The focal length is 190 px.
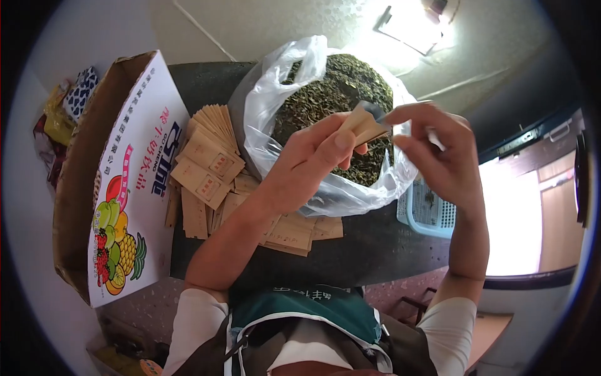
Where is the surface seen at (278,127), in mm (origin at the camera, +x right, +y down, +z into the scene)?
(-28, -77, 276)

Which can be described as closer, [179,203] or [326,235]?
[179,203]

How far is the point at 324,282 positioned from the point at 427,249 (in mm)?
321

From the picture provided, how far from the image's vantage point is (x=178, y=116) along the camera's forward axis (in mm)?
288

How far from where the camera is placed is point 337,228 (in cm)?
39.2

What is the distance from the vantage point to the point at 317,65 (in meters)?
0.25

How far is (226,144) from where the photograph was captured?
0.32 m

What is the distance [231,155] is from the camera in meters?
0.32

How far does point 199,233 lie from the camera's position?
0.35 metres

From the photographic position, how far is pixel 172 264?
12.85 inches

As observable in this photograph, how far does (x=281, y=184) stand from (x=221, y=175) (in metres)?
0.20

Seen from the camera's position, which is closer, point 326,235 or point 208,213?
point 208,213

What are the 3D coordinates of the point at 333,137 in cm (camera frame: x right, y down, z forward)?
(2.9, -3.4, 15.1)

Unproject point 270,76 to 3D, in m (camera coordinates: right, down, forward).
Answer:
(-0.035, -0.132, 0.221)

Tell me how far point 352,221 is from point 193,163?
0.35 meters

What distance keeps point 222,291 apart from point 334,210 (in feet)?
0.72

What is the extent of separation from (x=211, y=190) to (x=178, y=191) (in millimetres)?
72

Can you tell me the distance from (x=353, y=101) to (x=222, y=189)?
0.29m

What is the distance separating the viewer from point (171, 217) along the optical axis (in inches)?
12.58

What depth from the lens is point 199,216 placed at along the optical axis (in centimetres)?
33.8
